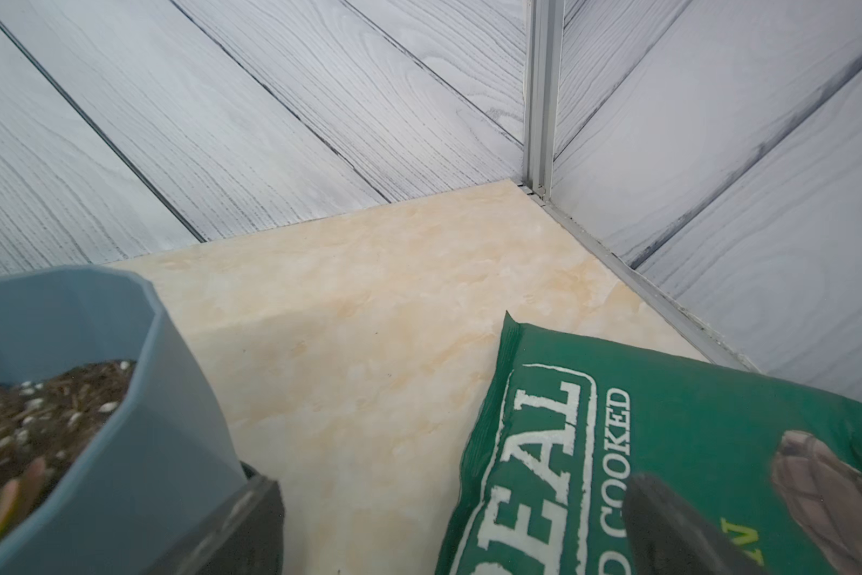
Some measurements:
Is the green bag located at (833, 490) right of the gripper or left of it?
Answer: right
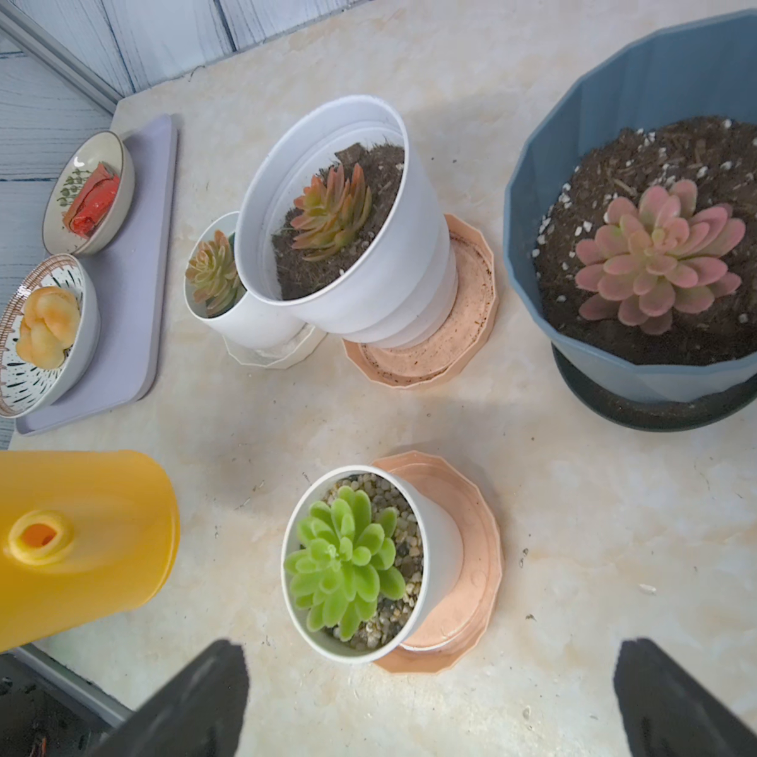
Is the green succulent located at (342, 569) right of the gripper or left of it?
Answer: left
